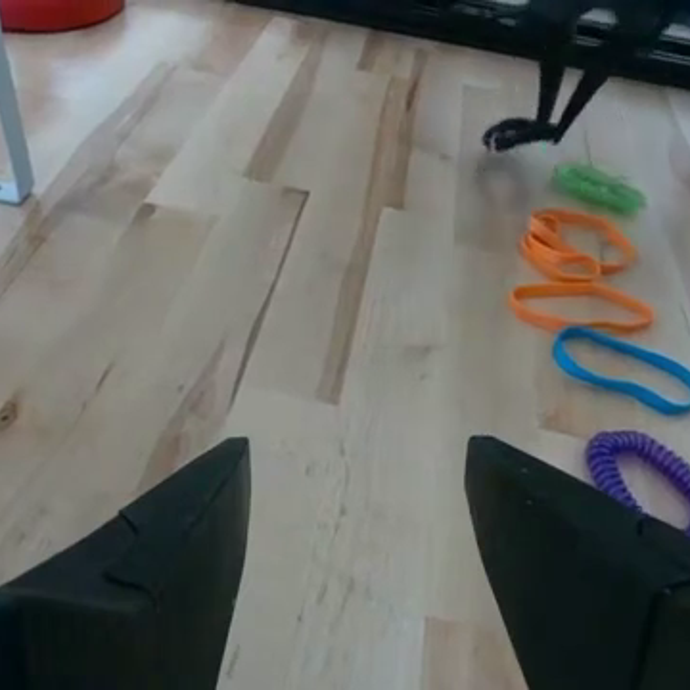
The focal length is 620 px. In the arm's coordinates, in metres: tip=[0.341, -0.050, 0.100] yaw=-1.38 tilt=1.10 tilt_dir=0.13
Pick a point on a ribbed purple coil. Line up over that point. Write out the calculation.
Ribbed purple coil: pixel (614, 443)
Where the gripper would land: (295, 663)
Gap right in the picture ≈ 0.133 m
Gap up in the picture ≈ 0.088 m
Picture right, in the arm's axes = (cos(yaw), sin(yaw)) = (cos(-1.38), sin(-1.38)) = (0.190, -0.982)
Picture up, in the arm's axes = (-sin(yaw), cos(yaw)) = (0.982, 0.190)
Move = gap right * picture right + gap up * picture up = 0.133 * (0.190, -0.982) + 0.088 * (0.982, 0.190) = (0.112, -0.114) m
Goal = tip + move = (0.341, -0.050) + (0.112, -0.114) = (0.453, -0.164) m
Distance to move = sqrt(0.112^2 + (-0.114)^2) = 0.160 m
Lined up before moving (within 0.02 m)? 0.160 >= 0.02, so no
